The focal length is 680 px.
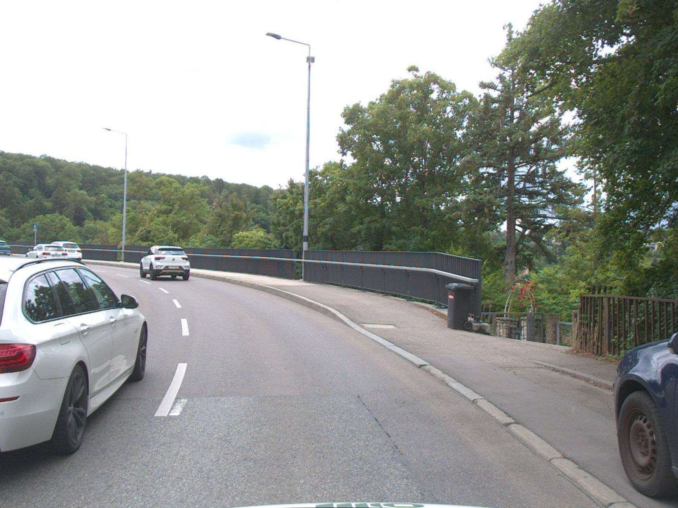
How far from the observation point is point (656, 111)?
7.95m

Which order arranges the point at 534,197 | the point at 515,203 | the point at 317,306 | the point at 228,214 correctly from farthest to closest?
the point at 228,214, the point at 534,197, the point at 515,203, the point at 317,306

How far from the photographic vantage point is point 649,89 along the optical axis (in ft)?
23.8

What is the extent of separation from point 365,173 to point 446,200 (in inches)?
201

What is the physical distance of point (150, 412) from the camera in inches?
259

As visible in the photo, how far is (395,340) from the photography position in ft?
38.9

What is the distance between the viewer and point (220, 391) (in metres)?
7.71

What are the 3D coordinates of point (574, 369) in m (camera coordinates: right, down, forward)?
(3.04, 1.42, 8.87)

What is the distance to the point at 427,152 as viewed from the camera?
30.3 m

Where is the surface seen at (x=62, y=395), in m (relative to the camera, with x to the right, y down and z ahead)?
(-1.99, 0.97, 4.92)

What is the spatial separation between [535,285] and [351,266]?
637cm

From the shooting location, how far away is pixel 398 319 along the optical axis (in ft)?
50.0

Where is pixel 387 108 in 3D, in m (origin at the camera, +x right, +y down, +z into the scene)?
(2.07, -5.91, 29.07)

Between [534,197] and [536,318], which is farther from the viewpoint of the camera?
[534,197]

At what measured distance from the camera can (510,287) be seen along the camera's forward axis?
25833 millimetres

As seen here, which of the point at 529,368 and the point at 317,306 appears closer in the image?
the point at 529,368

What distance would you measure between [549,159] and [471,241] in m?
7.88

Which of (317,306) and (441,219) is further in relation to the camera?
(441,219)

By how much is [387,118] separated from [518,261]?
814cm

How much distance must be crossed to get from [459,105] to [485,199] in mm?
5353

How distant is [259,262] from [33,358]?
31.5m

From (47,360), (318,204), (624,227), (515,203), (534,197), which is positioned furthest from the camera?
(318,204)

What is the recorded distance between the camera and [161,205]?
219ft
